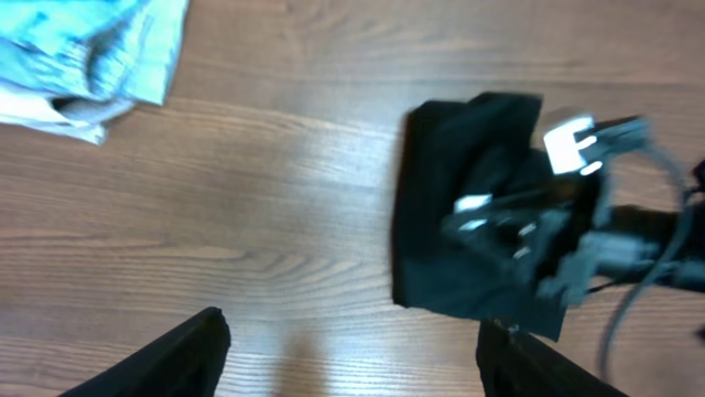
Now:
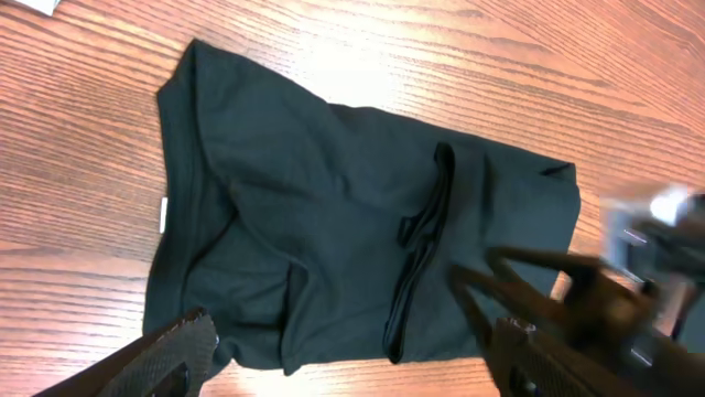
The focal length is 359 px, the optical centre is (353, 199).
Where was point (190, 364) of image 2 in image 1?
on the gripper
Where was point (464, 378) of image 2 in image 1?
hidden
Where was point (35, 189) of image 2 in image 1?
[160, 206]
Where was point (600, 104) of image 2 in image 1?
[578, 81]
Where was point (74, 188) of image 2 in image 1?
[180, 203]
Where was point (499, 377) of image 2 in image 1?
on the gripper
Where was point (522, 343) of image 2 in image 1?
on the gripper
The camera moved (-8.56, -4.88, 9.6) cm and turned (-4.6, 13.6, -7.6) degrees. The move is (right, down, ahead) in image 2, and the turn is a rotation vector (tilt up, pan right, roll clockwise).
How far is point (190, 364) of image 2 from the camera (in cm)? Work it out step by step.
Match in image 1: it moves with the camera, so can't triangulate
Depth ≈ 8.3 cm
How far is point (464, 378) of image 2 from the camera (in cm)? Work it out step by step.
Match in image 1: hidden, so can't triangulate
Depth ≈ 40.1 cm
